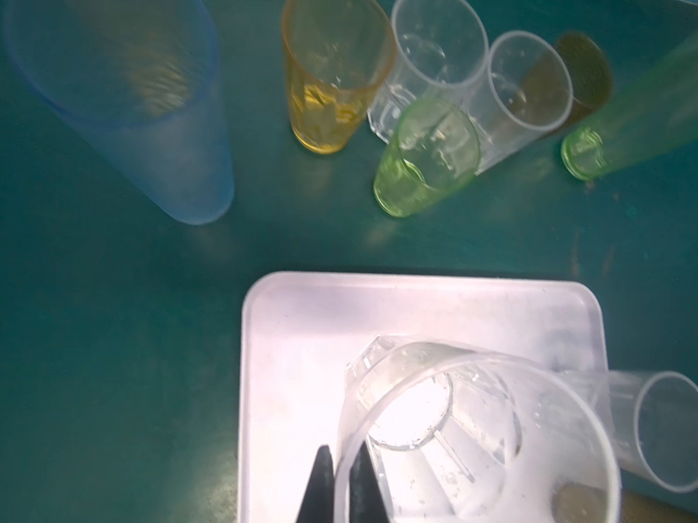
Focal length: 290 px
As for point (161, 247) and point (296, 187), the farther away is point (296, 187).
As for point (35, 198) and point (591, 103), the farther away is point (591, 103).
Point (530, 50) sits 10.9 inches from the camera.
